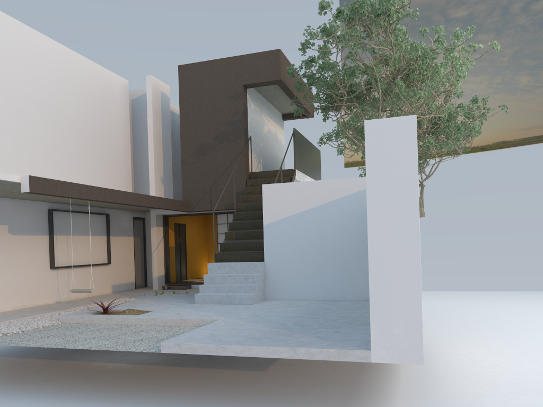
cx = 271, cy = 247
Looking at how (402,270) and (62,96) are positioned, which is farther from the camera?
(62,96)

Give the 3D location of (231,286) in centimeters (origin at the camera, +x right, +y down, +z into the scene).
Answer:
(-75, 72, 875)

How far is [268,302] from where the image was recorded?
8.67 m

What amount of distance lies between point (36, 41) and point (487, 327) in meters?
11.1

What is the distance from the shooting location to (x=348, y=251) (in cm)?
863

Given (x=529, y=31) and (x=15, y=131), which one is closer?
(x=15, y=131)

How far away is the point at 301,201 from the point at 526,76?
15.0 meters

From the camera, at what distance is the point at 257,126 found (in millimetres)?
12515

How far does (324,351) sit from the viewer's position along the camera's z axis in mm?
4704

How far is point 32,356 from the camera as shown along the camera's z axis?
8.12 m

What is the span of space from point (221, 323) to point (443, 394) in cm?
295

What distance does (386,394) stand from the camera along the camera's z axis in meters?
5.57

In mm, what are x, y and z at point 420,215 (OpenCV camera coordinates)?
(5267, -1122, 16519)

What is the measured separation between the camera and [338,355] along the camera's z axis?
15.3ft

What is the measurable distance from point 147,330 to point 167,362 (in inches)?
37.3

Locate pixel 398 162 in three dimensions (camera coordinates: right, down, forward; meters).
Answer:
(1.21, -0.81, 4.46)

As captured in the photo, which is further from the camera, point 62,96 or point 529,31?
point 529,31

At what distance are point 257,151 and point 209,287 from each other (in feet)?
16.2

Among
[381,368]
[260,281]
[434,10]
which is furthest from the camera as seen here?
[434,10]

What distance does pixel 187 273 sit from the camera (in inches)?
562

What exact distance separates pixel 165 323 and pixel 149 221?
7077mm

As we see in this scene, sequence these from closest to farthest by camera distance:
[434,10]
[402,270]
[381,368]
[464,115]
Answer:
[402,270], [381,368], [464,115], [434,10]

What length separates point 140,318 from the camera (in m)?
7.22
